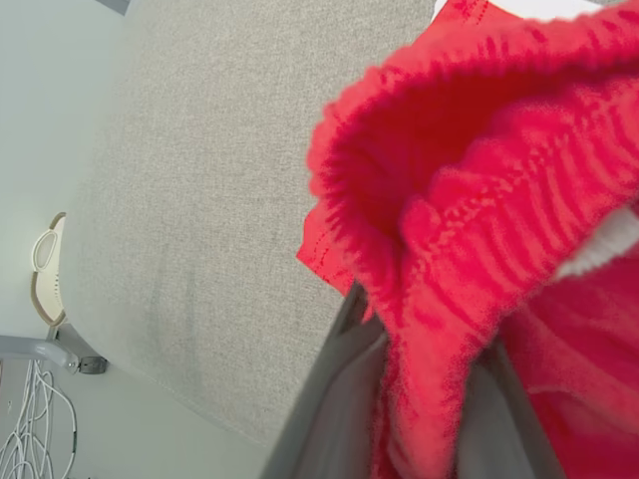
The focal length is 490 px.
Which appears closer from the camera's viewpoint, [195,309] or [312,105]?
[312,105]

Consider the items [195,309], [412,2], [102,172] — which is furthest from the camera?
[102,172]

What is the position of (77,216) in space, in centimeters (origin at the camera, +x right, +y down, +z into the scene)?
(-25.9, -2.5, 57.2)

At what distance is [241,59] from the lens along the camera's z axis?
325mm

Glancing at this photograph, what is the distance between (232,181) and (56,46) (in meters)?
1.235

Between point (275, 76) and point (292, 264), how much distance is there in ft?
0.369

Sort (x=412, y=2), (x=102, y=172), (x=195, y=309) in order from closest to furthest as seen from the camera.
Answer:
1. (x=412, y=2)
2. (x=195, y=309)
3. (x=102, y=172)

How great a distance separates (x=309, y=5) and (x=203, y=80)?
116 mm

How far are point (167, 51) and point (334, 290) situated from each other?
293mm

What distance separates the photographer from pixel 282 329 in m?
0.272

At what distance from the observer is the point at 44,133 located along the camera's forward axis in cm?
128.8

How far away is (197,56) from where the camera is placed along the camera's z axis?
378 millimetres

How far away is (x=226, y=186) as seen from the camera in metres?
0.318

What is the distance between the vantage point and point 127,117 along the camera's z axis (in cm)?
47.6

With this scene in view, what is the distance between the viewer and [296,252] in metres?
0.260

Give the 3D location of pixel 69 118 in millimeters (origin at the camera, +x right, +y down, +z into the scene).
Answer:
(-607, -299, 1285)

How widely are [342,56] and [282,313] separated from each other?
0.453ft

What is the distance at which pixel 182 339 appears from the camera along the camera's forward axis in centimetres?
36.5

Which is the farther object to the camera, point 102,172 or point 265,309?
point 102,172

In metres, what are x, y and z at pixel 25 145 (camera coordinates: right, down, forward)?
(-0.698, -0.226, 1.270)

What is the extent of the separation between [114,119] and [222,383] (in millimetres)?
305

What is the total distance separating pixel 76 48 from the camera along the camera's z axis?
1323 mm
